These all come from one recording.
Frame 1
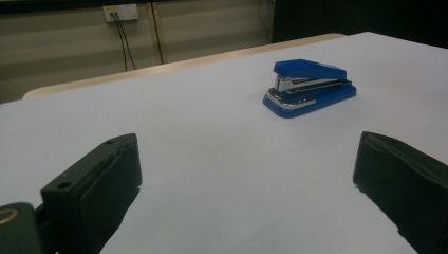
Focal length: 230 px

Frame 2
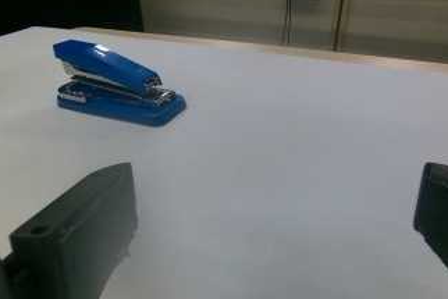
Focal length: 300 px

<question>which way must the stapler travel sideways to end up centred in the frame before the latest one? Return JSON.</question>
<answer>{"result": "left"}</answer>
